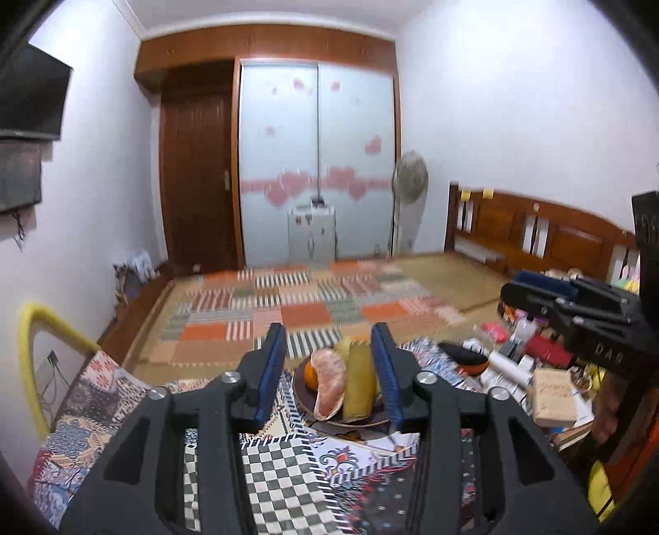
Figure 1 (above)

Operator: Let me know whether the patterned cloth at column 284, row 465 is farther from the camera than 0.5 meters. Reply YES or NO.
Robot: NO.
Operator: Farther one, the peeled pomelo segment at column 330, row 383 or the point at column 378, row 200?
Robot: It would be the point at column 378, row 200.
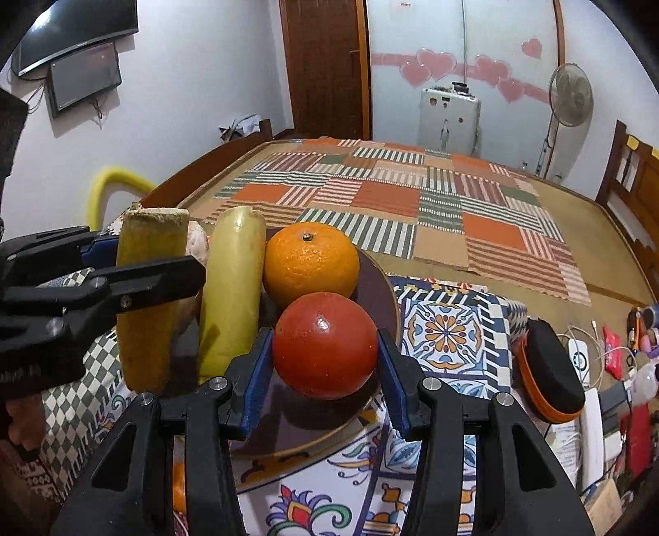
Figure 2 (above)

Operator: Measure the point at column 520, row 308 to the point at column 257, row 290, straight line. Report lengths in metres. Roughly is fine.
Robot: Best guess: 0.3 meters.
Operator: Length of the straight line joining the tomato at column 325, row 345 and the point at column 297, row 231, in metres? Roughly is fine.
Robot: 0.1 meters
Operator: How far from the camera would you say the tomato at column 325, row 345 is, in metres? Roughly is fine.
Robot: Depth: 0.1 meters.
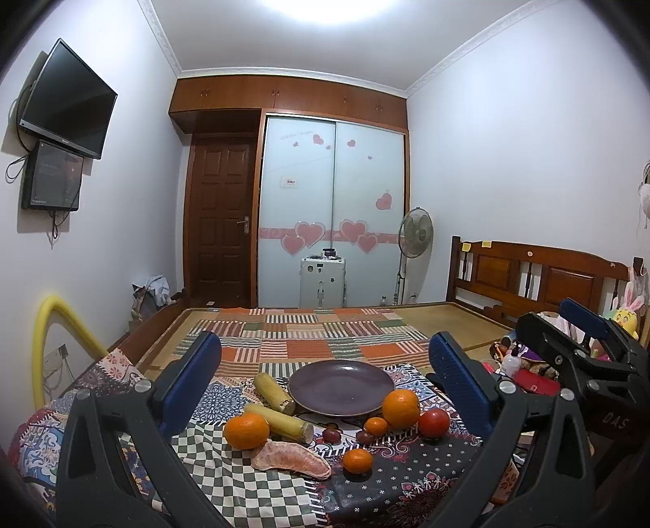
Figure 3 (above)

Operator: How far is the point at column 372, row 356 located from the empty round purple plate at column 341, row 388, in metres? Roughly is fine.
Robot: Roughly 0.6 meters.
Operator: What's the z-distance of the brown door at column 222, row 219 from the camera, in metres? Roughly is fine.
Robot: 2.7 meters.
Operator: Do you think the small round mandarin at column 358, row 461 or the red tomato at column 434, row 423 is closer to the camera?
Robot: The small round mandarin is closer.
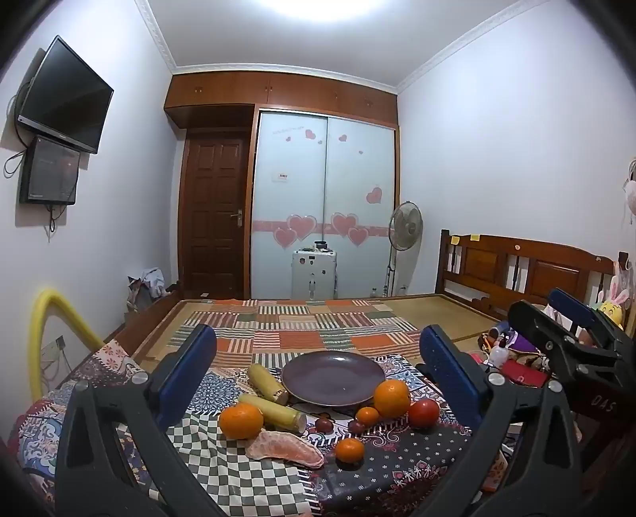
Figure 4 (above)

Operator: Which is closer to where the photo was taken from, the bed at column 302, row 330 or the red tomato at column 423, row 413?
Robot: The red tomato is nearer the lens.
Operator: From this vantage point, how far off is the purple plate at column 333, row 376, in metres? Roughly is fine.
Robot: Looks like 0.4 meters.
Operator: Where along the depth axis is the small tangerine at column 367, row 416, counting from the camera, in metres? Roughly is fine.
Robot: 0.3 meters from the camera.
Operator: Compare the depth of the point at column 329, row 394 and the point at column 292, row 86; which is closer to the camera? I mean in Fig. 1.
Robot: The point at column 329, row 394, by the look of it.
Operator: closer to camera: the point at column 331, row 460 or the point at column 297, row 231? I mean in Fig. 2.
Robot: The point at column 331, row 460 is in front.
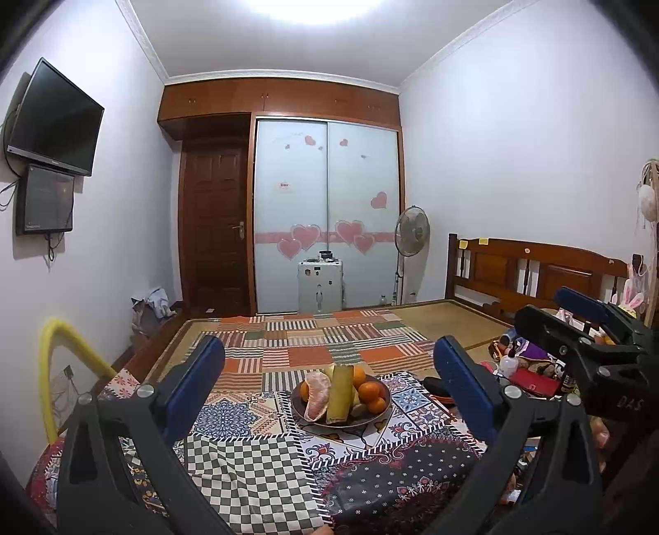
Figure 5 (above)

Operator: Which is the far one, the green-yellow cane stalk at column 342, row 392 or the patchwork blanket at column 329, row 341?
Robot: The patchwork blanket is farther.
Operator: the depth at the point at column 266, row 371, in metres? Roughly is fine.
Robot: Estimated at 0.9 meters.
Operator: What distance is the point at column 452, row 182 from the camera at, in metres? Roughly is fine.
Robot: Depth: 1.8 meters.
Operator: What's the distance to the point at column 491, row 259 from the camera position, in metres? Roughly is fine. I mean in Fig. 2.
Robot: 0.5 meters from the camera.
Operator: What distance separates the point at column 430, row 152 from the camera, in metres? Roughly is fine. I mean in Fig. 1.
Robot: About 1.8 meters.
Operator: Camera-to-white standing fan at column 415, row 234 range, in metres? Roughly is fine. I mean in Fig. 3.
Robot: Somewhere near 2.0 meters.
